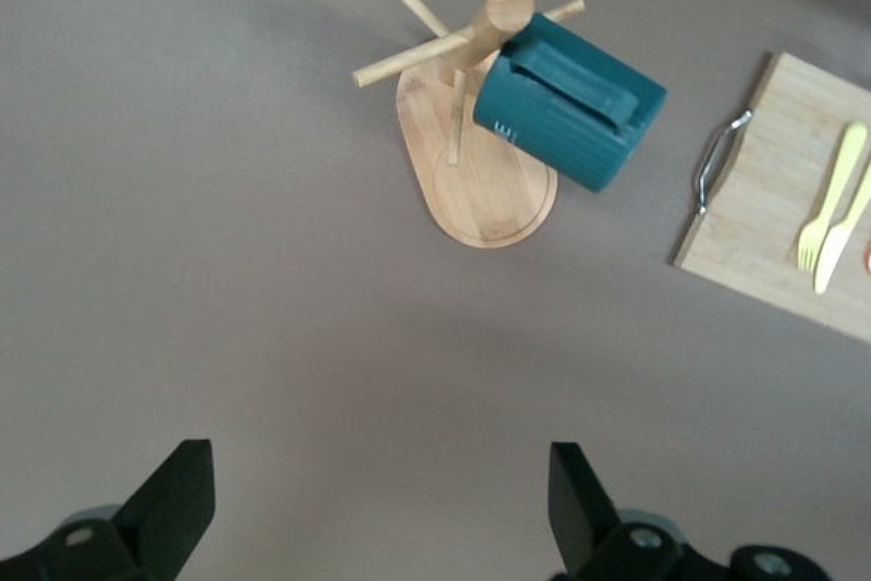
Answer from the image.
1. I want to point straight at the rack at (486, 189). In my camera view, up or down? Return JSON.
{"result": "up"}
2. How much should the claw move across and up or down to aim at the cup at (567, 113) (meters)? Return JSON. Count right and down as positive.
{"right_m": 0.10, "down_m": -0.13}
3. What lateral offset do the fingertips have to make up to be aligned with the rack at (486, 189) (meters)? Return JSON. Count right as positive.
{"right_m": 0.08}
4. Compute the distance along the gripper's forward axis from the finger tips to the cup at (567, 113). (Unit: meters) Return JSON.
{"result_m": 0.18}
